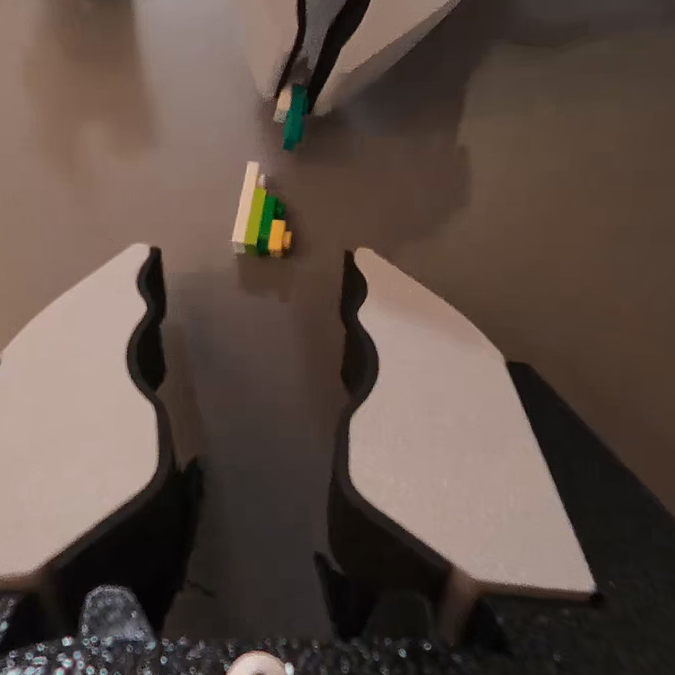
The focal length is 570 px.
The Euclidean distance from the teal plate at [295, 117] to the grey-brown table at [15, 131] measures 0.086 metres.
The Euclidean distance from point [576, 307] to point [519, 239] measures 0.022 metres.
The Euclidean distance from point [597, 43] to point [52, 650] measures 0.199 metres.
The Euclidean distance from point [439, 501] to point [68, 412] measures 0.052 metres.
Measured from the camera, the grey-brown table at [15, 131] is 0.154 metres away.
